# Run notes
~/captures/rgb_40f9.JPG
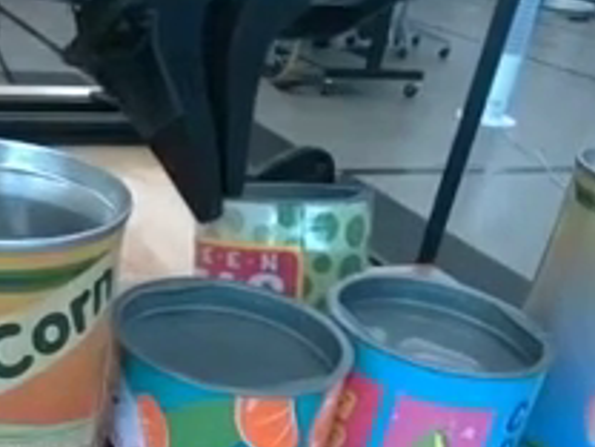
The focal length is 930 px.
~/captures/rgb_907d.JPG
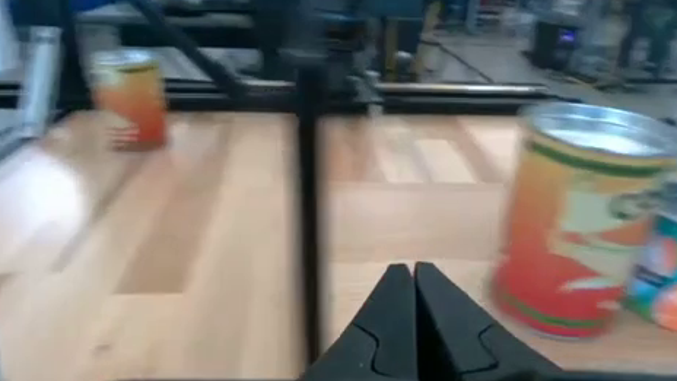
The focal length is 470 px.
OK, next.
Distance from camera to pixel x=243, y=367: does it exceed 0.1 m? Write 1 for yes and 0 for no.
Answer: 1
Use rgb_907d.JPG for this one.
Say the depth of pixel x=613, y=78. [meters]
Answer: 4.77
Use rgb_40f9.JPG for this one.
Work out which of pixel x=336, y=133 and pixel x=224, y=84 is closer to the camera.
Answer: pixel x=224, y=84
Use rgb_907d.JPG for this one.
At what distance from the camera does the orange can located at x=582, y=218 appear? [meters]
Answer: 0.20
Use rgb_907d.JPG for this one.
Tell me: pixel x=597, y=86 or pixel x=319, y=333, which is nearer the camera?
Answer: pixel x=319, y=333
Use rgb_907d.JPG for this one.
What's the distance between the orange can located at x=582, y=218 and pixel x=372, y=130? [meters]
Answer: 0.46
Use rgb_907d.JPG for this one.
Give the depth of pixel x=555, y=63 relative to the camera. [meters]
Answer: 5.06
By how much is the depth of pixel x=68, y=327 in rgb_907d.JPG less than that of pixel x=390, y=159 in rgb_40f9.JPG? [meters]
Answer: 3.98
